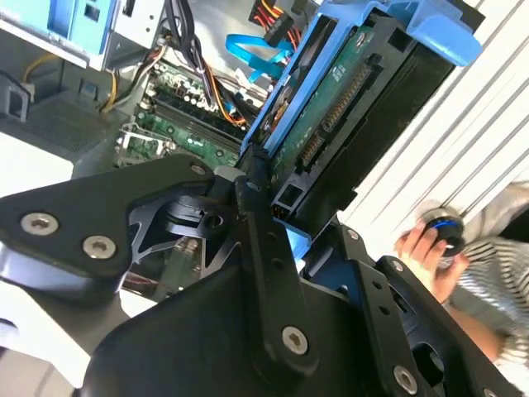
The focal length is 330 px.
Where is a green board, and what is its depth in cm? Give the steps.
Location: (327, 93)
Edge pixels: (271, 180), (369, 28)
Size in the image = sqrt((369 - 271)**2 + (180 - 28)**2) = 181 px
True size ~ 6.6 cm
Distance from the camera = focal length * true size / size in the image = 330 * 6.6 / 181 = 12.0 cm
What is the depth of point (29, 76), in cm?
36.0
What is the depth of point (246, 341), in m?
0.069
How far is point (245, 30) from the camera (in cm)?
40.4
